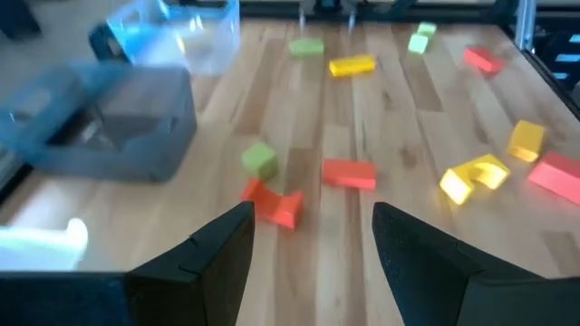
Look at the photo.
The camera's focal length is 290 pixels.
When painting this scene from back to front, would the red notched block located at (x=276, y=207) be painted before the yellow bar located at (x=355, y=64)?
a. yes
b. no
b
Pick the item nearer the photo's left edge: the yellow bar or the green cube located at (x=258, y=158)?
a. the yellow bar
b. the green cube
b
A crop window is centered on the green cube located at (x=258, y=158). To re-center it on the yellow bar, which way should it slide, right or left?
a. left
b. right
b
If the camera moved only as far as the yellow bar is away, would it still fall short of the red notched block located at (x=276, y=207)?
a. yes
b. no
b
